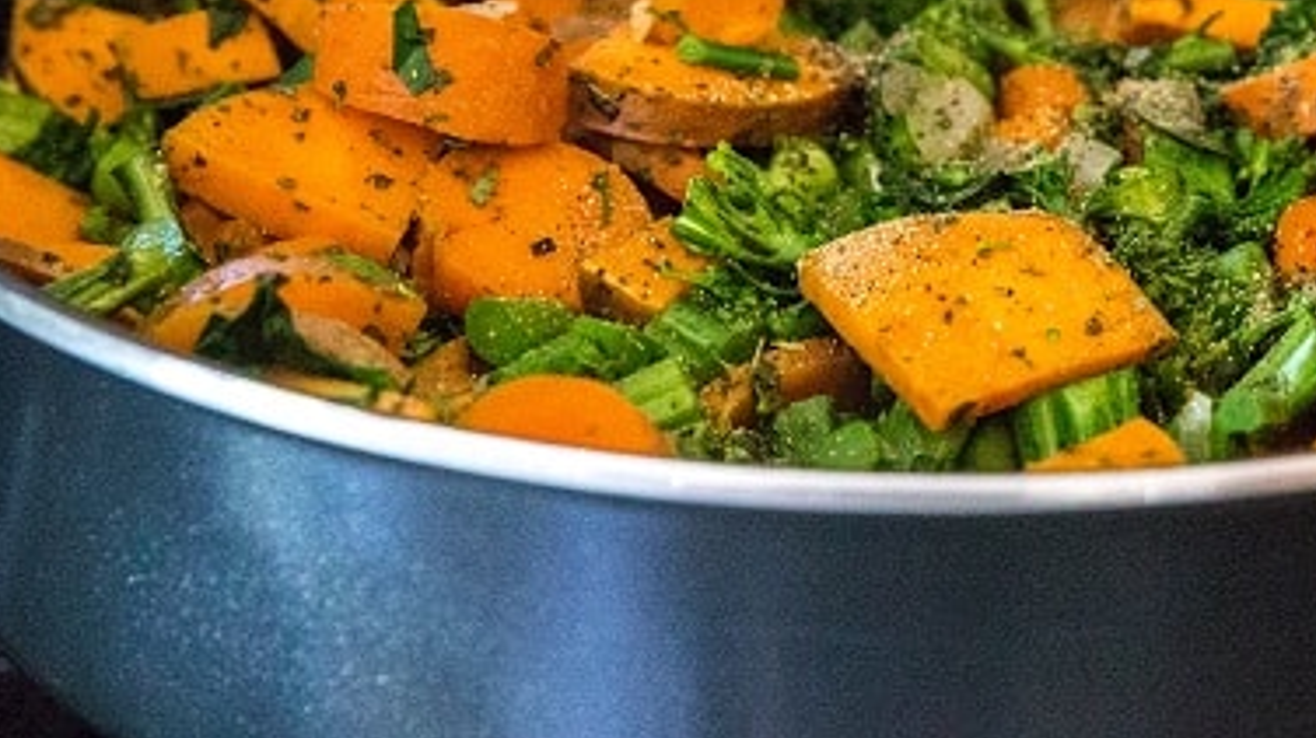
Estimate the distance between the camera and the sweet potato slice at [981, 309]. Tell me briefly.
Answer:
Roughly 54.4 cm from the viewpoint.
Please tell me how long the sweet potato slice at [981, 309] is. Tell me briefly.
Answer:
It measures roughly 4.9 cm.
